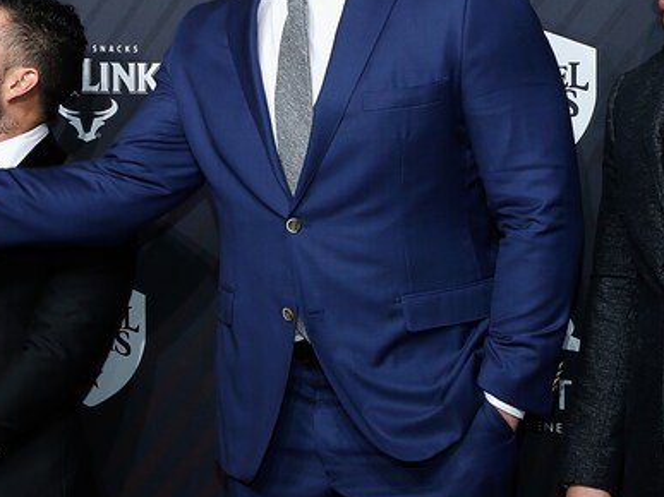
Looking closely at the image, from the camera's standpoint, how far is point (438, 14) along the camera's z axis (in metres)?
2.29

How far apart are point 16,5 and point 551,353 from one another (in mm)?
1136

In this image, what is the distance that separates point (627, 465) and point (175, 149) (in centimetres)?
92

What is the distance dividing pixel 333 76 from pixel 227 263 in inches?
14.5

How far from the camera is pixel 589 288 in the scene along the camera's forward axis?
246 cm

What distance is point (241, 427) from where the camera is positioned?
239 cm

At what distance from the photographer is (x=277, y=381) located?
7.67 ft

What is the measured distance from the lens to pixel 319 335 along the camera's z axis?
91.0 inches

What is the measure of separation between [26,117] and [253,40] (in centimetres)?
48

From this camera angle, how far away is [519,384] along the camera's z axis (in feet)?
7.45

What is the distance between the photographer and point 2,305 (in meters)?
2.49

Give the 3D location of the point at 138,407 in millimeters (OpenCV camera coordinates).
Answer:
(-401, 328, 3037)

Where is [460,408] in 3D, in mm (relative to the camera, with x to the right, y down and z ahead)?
(197, 246, 2299)

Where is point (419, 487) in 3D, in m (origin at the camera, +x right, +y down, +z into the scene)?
(0.13, 0.37, 2.33)

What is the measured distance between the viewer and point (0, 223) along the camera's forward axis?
2431 mm

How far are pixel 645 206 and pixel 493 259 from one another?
0.27 m

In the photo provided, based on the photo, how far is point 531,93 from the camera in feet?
7.53

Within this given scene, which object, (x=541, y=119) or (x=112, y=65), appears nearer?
(x=541, y=119)

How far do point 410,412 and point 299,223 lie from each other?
338 millimetres

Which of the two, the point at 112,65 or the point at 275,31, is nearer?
the point at 275,31
